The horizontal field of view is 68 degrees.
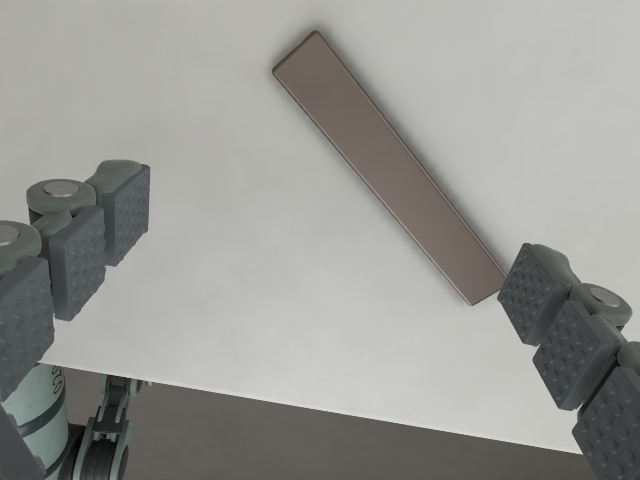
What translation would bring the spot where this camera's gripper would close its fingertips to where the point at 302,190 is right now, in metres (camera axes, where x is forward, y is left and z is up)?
(0.168, 0.016, 0.032)

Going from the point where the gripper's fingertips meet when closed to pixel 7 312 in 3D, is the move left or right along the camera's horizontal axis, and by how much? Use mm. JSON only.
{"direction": "left", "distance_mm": 59}

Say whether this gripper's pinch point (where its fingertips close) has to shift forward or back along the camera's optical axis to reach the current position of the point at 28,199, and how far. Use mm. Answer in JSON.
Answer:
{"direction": "back", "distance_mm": 40}

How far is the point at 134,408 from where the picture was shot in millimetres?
1524

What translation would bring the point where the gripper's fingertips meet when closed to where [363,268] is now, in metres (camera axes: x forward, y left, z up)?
(0.196, -0.027, -0.022)

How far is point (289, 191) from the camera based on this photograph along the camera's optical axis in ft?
1.043

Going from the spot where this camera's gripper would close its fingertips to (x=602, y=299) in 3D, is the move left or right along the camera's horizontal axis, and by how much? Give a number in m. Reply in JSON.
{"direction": "right", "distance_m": 0.069}

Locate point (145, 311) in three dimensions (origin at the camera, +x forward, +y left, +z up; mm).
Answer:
(371, 137, -56)

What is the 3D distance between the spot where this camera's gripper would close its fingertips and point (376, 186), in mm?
163

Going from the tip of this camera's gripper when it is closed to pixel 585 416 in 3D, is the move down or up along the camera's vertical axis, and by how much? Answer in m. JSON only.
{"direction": "down", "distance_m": 0.042}

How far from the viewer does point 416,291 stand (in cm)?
35.4

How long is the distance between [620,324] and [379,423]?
1.520 metres

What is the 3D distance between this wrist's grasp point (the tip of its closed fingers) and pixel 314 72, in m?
0.156

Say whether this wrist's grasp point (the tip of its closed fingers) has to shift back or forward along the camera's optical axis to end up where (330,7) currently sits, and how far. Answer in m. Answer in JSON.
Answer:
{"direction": "forward", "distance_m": 0.114}

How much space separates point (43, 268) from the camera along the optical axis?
0.092 m

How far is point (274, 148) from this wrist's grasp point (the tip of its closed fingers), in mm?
168

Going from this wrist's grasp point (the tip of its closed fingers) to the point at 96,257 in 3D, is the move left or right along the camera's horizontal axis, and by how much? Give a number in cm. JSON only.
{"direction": "left", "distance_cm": 5.9}

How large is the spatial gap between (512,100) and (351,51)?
4.01 inches

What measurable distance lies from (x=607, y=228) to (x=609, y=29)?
0.427 ft

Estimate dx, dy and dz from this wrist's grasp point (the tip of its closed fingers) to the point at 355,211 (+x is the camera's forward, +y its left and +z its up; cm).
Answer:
(17.4, -2.0, 1.8)
